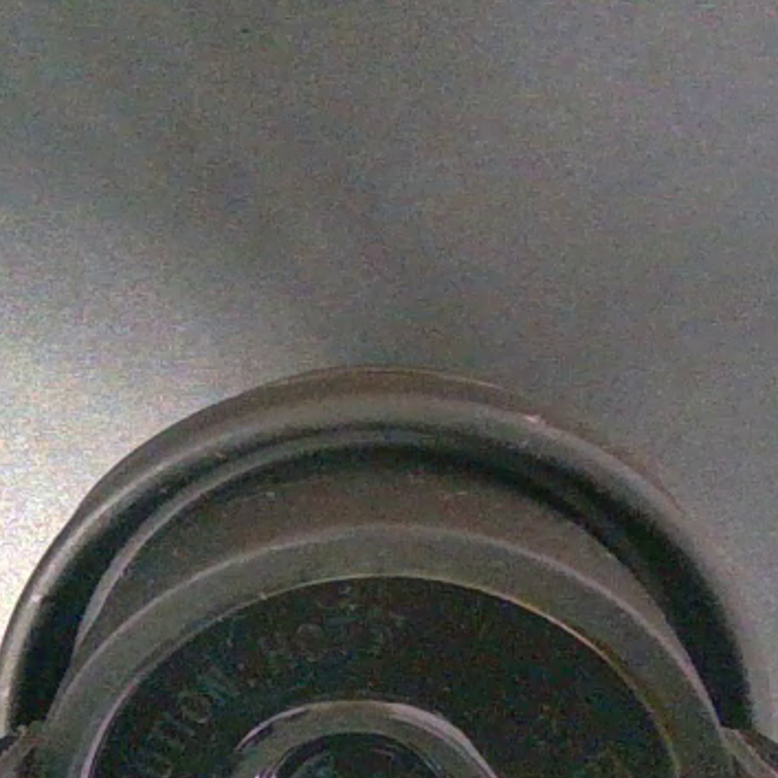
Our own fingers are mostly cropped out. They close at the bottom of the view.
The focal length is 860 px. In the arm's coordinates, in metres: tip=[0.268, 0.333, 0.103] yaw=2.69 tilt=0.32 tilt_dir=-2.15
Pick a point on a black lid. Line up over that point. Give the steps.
Black lid: pixel (387, 673)
Where the gripper would land: (380, 776)
Offset right in the image ≈ 0.001 m
Offset up in the image ≈ 0.017 m
Image right, in the arm's axes = (cos(yaw), sin(yaw)) = (cos(2.69), sin(2.69)) = (-0.900, 0.436)
Image up, in the arm's axes = (-sin(yaw), cos(yaw)) = (-0.436, -0.900)
Move = offset right · image right + offset up · image up = 0.001 · (-0.900, 0.436) + 0.017 · (-0.436, -0.900) = (-0.008, -0.015) m
Target = tip + move = (0.268, 0.333) + (-0.008, -0.015) = (0.260, 0.318) m
Length of the move = √((-0.008)² + (-0.015)²) = 0.017 m
Lined up before the move (within 0.02 m)? 0.017 < 0.02, so yes
